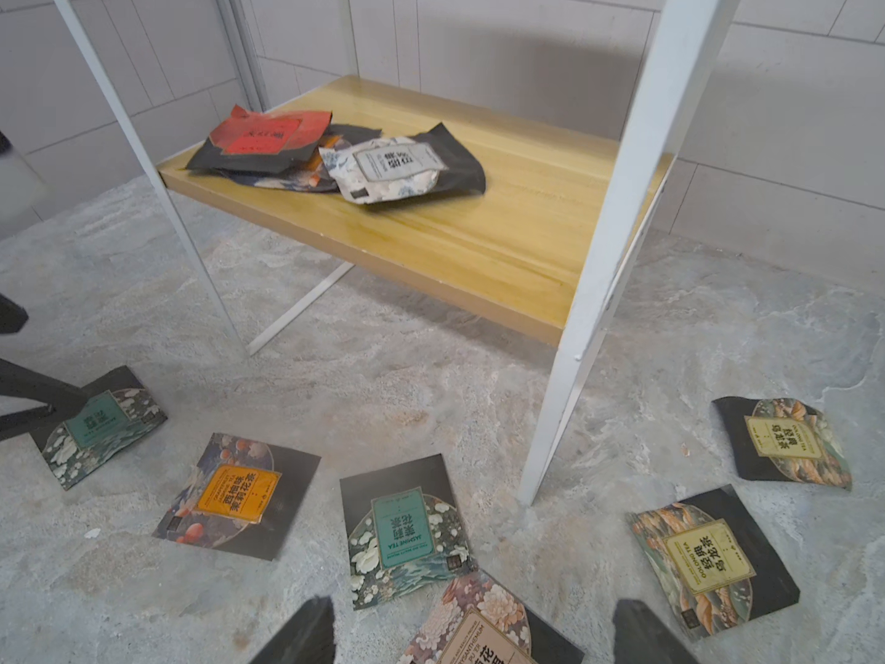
Prompt: Tell me how much farther the gripper must advance to line up with the red-labelled tea bag at column 269, row 137. A rough figure will do. Say it as you would aloud.
Response: Twenty-six centimetres

Prompt: Checking: how far is the tan-labelled bag at column 488, row 655 from my camera right now? A rough figure will do. Say it as you would aloud.
Response: Twenty-five centimetres

Prompt: For the gripper to line up with the red-labelled tea bag at column 269, row 137, what vertical move in the tool frame is needed? A rough figure will do. Say it as you would aloud.
Response: Up: ten centimetres

